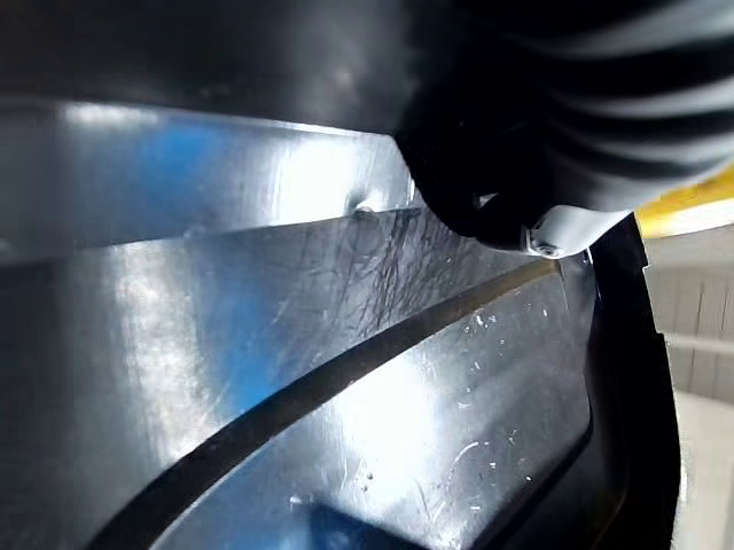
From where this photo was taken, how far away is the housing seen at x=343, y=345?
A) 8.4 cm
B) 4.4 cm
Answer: A
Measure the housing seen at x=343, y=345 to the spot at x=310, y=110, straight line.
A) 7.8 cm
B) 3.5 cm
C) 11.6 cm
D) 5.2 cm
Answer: D
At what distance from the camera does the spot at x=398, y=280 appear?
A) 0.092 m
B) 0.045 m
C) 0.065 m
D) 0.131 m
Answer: A
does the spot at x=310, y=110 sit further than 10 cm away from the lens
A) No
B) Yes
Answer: A
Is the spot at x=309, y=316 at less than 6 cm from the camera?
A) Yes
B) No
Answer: B
